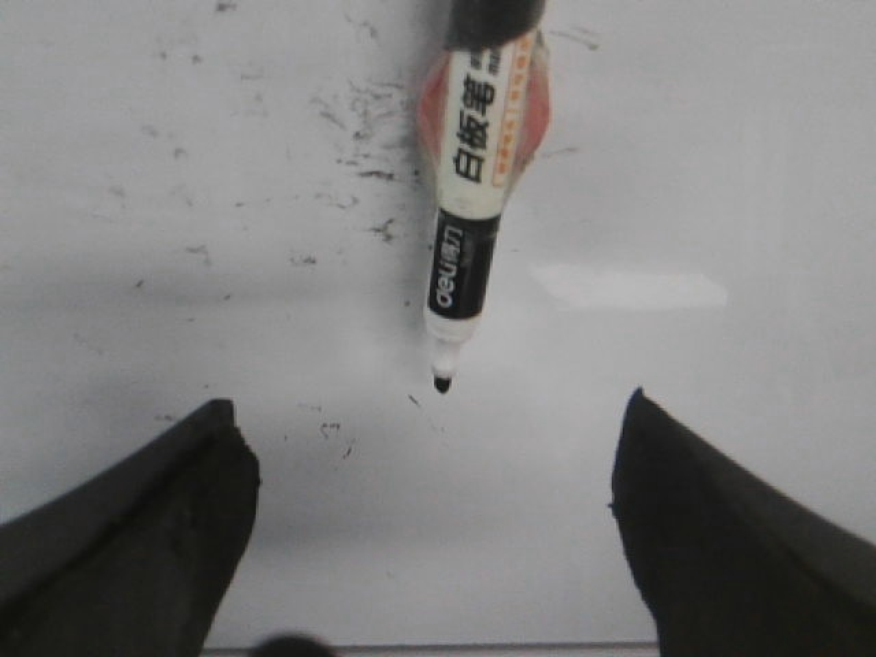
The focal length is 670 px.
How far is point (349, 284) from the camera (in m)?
0.189
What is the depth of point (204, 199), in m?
0.172
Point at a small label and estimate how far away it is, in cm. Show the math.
Pixel: (463, 240)
Edges: (433, 262), (489, 269)
Size in the image = √((489 - 433)² + (269 - 262)²) = 56 px
Real size ≈ 1.3 cm
Depth = focal length · real size / size in the image = 670 · 1.3 / 56 = 15.6 cm
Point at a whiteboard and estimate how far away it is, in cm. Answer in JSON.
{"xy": [216, 208], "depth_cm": 17.4}
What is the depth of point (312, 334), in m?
0.200
